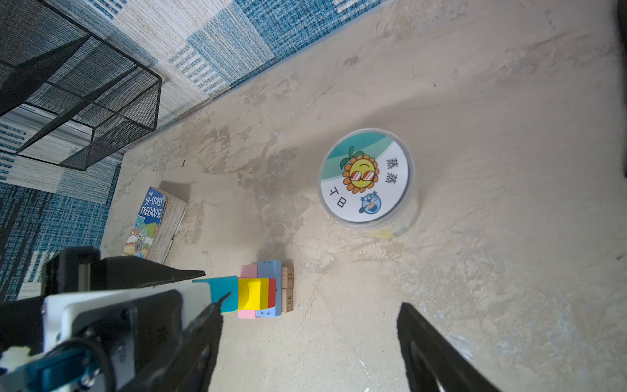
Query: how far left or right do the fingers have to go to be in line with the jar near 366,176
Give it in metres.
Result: About 0.049 metres to the right, I think.
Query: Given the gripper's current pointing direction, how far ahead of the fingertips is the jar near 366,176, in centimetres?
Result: The jar near 366,176 is 10.8 centimetres ahead.
